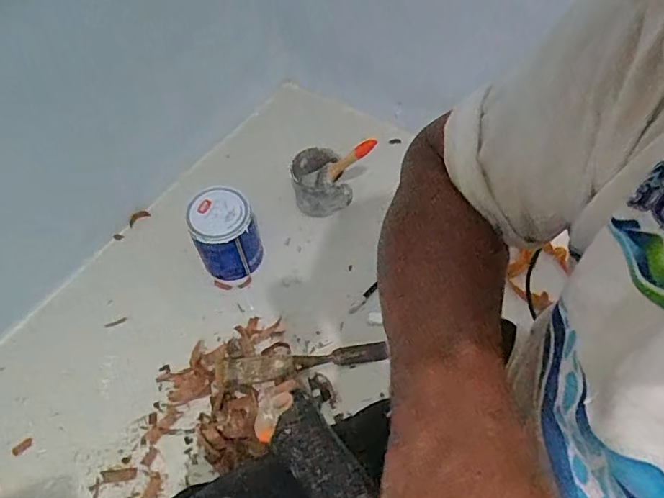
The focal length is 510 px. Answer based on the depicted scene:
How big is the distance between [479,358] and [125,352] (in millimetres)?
703

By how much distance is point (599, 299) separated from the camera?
238 mm

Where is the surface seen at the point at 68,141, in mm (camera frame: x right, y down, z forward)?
(-386, -158, 749)

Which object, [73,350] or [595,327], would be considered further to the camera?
[73,350]

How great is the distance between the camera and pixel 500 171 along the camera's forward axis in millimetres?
300

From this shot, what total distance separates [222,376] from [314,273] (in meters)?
0.24

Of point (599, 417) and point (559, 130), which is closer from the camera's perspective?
point (599, 417)

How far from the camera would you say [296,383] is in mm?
779

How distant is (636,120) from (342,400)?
641 mm

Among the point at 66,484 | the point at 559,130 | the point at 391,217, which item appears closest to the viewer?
the point at 559,130

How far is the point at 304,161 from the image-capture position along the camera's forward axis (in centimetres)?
94.8

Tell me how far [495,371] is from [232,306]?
677 mm

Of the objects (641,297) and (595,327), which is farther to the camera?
(595,327)

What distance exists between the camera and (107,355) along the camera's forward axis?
813 millimetres

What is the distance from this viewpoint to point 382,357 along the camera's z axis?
807 mm

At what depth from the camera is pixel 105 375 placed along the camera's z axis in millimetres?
805

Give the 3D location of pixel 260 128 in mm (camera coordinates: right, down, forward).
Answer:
(-166, -279, 1182)

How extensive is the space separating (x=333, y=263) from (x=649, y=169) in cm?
71.5

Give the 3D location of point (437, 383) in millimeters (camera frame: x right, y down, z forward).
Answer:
(49, 62, 235)

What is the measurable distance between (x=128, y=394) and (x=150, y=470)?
0.12 metres

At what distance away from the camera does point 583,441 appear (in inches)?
9.60

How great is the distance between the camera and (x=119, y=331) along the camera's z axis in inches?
33.02

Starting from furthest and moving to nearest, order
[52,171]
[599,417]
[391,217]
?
[52,171] > [391,217] > [599,417]
